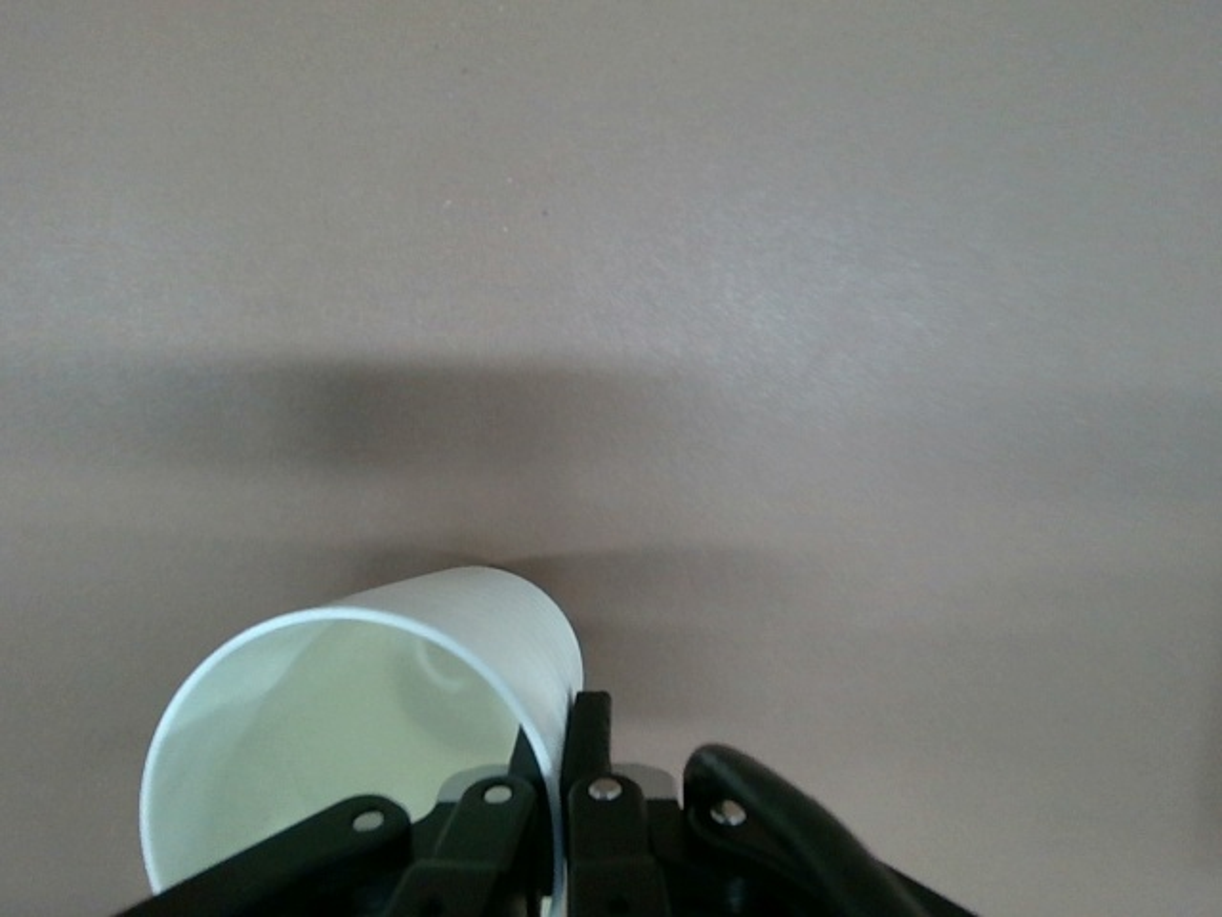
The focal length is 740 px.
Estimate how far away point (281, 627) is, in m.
0.14
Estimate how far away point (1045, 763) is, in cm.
22.2
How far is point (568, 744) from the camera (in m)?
0.14
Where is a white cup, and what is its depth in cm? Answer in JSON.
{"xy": [405, 686], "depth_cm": 20.9}
